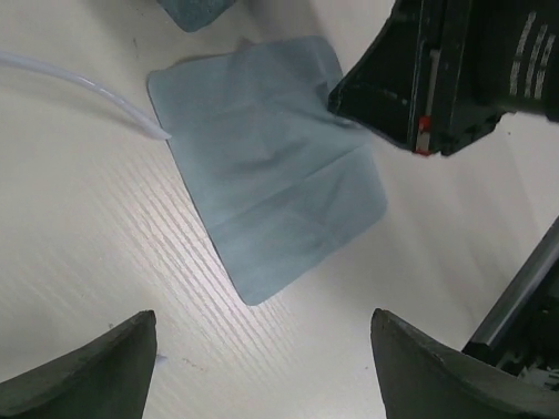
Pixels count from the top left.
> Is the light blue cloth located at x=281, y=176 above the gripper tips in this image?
Yes.
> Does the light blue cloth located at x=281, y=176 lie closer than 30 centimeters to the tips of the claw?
Yes.
